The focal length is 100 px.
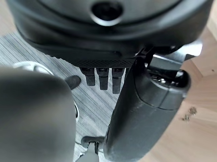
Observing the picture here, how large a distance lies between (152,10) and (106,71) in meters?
0.102

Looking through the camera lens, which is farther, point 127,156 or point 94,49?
point 127,156

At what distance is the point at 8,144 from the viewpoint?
0.244ft

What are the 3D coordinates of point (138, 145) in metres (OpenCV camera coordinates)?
(0.019, 0.046, 0.076)

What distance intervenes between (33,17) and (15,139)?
0.090 metres

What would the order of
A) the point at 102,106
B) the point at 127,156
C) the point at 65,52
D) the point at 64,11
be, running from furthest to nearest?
the point at 102,106 → the point at 127,156 → the point at 65,52 → the point at 64,11

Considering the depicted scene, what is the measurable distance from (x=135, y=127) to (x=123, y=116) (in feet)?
0.033

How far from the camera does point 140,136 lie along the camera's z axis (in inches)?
2.78

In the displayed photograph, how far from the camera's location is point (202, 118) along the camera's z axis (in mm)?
360

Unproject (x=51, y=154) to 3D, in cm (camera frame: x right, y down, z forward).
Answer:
(-6.3, 7.2, 10.4)

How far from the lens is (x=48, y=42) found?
0.177ft

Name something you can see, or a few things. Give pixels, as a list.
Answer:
- grey carpet (91,105)

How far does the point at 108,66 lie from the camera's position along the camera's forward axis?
8.8cm

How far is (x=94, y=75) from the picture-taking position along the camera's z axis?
0.507 ft

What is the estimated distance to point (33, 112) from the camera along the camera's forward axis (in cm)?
7.2

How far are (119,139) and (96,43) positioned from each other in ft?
0.223

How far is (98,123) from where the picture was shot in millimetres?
622
